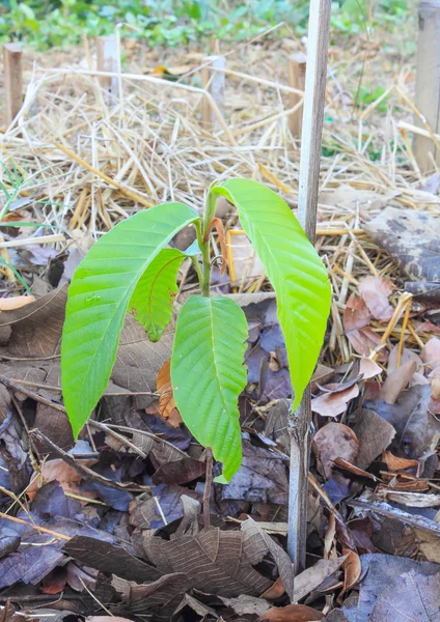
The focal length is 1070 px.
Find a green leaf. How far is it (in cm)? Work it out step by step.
Position in the image: (285, 273)
Endpoints: (254, 181), (300, 399)
Span in the image = sqrt((300 - 254)^2 + (399 - 181)^2) = 223 px
Actual span ≈ 22.9 cm
Distance from the camera = focal length * actual span / span in the image = 1070 * 22.9 / 223 = 109.9 cm
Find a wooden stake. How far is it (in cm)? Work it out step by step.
Position in the image: (299, 84)
Endpoints: (295, 135), (298, 52)
Span in the image = sqrt((298 - 295)^2 + (135 - 52)^2) = 83 px
Actual span ≈ 18.9 cm
Distance from the camera = focal length * actual span / span in the image = 1070 * 18.9 / 83 = 243.7 cm
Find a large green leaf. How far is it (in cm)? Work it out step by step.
Position in the image: (109, 301)
Endpoints: (74, 433), (153, 207)
Span in the image = sqrt((153 - 74)^2 + (433 - 207)^2) = 239 px
Actual span ≈ 25.4 cm
Distance from the camera = focal length * actual span / span in the image = 1070 * 25.4 / 239 = 113.7 cm
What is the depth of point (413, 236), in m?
1.863
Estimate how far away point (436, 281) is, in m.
1.781
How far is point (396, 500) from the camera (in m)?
1.468
